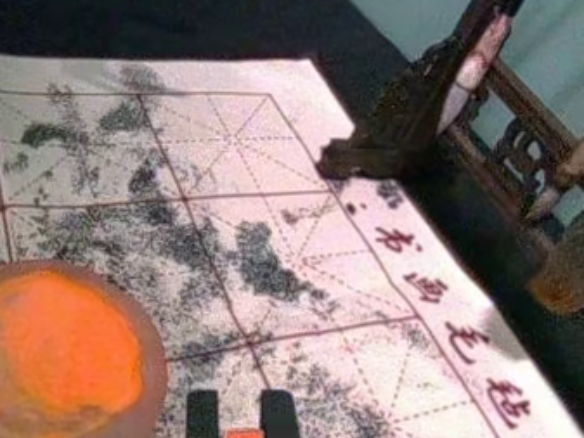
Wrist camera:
(1) Pixel (x=356, y=30) or pixel (x=323, y=127), which one's closer? Answer in a sentence.
Solution: It looks like pixel (x=323, y=127) is nearer.
(2) How far is pixel (x=184, y=255) from where the picture was taken? Tell me briefly.
Solution: 350 mm or so.
(3) Distance between pixel (x=245, y=264) and pixel (x=47, y=322) please
Answer in a sentence.
Solution: I'd say 115 mm.
(4) Report the depth value at pixel (x=47, y=322). Answer in a sentence.
Solution: I'd estimate 276 mm.
(5) Pixel (x=155, y=73): less than 1000 mm from camera? True or false?
Solution: true
(6) So how far away from us is pixel (x=399, y=243) in this picture? Answer in a sentence.
Solution: It's roughly 412 mm from the lens.
(7) Calculate the distance from pixel (x=184, y=255) to pixel (x=155, y=73). Tell me briefly.
Solution: Roughly 167 mm.
(8) What's the range from the camera to pixel (x=245, y=264)? Answer in a sentence.
Solution: It's roughly 360 mm from the lens.
